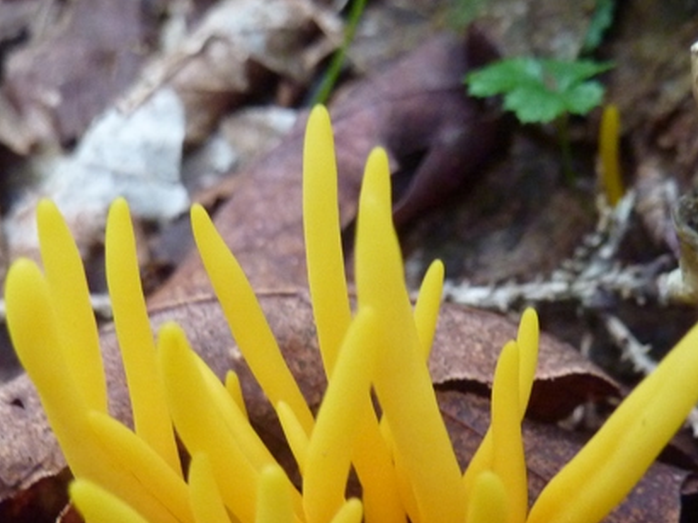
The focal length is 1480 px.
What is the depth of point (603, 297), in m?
0.19
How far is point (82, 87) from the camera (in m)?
0.24
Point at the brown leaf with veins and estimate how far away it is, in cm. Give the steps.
Pixel: (360, 126)
Endpoints: (155, 300), (489, 55)
Span in pixels = √((489 − 155)² + (300 − 55)²) = 414 px
Real span ≈ 6.0 cm
Distance = focal length × real span ÷ span in pixels = 1480 × 6.0 ÷ 414 = 21.4 cm
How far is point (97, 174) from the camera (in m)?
0.23
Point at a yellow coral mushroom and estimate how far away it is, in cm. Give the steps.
Pixel: (375, 436)
Endpoints: (55, 430), (620, 498)
Span in pixels = √((620 − 55)² + (498 − 430)²) = 569 px
Real span ≈ 5.0 cm
Distance = focal length × real span ÷ span in pixels = 1480 × 5.0 ÷ 569 = 13.0 cm
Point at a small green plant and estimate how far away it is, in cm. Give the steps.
Pixel: (552, 80)
Endpoints: (504, 106), (612, 21)
Span in pixels = √((612 − 504)² + (106 − 21)²) = 137 px
Real span ≈ 1.9 cm
Distance = focal length × real span ÷ span in pixels = 1480 × 1.9 ÷ 137 = 20.5 cm
